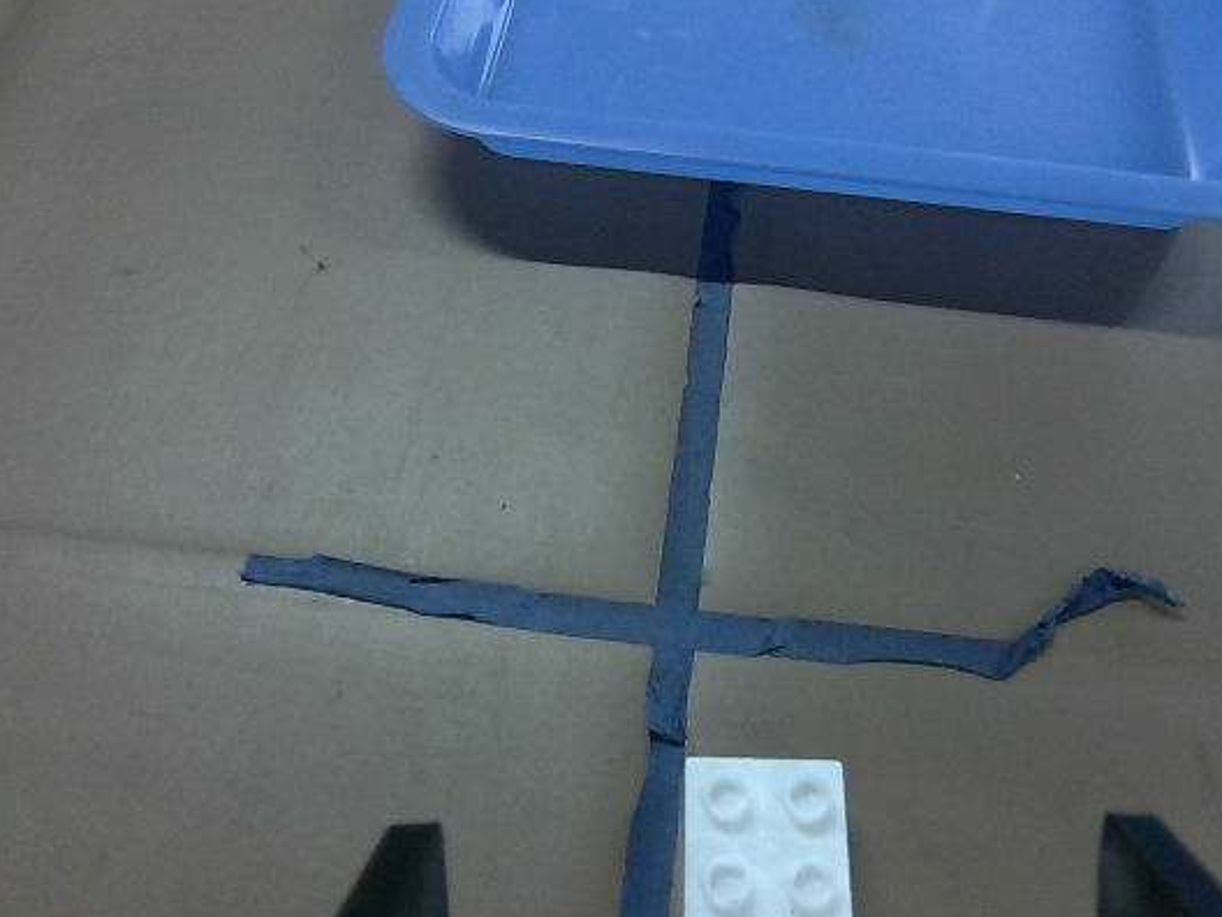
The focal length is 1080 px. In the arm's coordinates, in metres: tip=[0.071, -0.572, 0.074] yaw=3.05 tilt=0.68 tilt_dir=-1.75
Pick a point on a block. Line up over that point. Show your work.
Block: pixel (769, 853)
Where the gripper would land: (737, 907)
Gap right in the image ≈ 0.006 m
Gap up in the image ≈ 0.010 m
Image right, in the arm's axes = (cos(yaw), sin(yaw)) = (cos(3.05), sin(3.05)) = (-0.996, 0.091)
Image up, in the arm's axes = (-sin(yaw), cos(yaw)) = (-0.091, -0.996)
Move = gap right × image right + gap up × image up = 0.006 × (-0.996, 0.091) + 0.010 × (-0.091, -0.996) = (-0.007, -0.009) m
New position = tip + move = (0.071, -0.572) + (-0.007, -0.009) = (0.064, -0.581) m
Length of the move = √((-0.007)² + (-0.009)²) = 0.011 m
Already lined up (within 0.02 m)? 0.011 < 0.02, so yes
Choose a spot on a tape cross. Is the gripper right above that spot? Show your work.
Tape cross: pixel (679, 633)
Where the gripper would land: (737, 907)
Gap right in the image ≈ -0.009 m
Gap up in the image ≈ 0.063 m
Image right, in the arm's axes = (cos(yaw), sin(yaw)) = (cos(3.05), sin(3.05)) = (-0.996, 0.091)
Image up, in the arm's axes = (-sin(yaw), cos(yaw)) = (-0.091, -0.996)
Move = gap right × image right + gap up × image up = -0.009 × (-0.996, 0.091) + 0.063 × (-0.091, -0.996) = (0.003, -0.064) m
New position = tip + move = (0.071, -0.572) + (0.003, -0.064) = (0.074, -0.636) m
Length of the move = √(0.003² + (-0.064)²) = 0.064 m
Lined up (within 0.02 m)? 0.064 ≥ 0.02, so no
